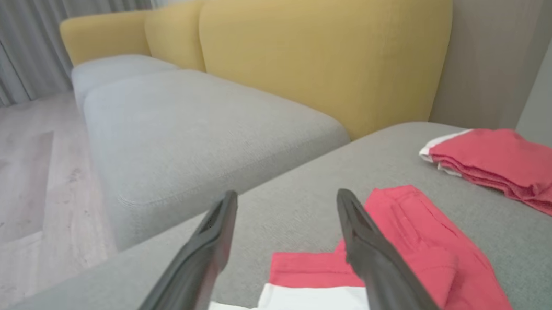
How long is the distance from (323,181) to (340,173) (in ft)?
0.112

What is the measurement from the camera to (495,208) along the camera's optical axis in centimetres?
27.2

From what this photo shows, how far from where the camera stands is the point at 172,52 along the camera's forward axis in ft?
5.787

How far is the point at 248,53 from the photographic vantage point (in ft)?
3.365

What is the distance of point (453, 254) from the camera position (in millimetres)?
185

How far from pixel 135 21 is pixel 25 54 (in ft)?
4.349

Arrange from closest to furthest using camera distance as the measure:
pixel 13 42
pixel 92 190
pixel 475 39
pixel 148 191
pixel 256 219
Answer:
1. pixel 256 219
2. pixel 148 191
3. pixel 475 39
4. pixel 92 190
5. pixel 13 42

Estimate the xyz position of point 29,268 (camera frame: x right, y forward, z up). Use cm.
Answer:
(-72.8, 71.4, -33.3)

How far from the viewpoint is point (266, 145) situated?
21.19 inches

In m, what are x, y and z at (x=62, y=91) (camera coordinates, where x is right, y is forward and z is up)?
(-2.242, 2.742, 0.670)

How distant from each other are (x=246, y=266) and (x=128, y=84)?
41.45 inches

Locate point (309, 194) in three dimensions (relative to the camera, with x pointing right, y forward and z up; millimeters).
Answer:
(44, 329, -52)

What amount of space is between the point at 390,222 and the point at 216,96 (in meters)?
0.678

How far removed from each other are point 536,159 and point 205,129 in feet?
1.866

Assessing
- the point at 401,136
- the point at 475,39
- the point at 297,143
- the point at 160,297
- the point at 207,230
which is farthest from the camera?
the point at 475,39

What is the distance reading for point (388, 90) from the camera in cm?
62.2

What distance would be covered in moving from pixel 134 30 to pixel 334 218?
98.31 inches

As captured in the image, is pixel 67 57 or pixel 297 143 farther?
pixel 67 57

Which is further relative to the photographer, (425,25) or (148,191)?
(425,25)

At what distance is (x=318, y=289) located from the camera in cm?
19.2

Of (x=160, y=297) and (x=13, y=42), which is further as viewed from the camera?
(x=13, y=42)

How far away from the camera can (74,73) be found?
171.8 centimetres

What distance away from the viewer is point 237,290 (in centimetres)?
20.8
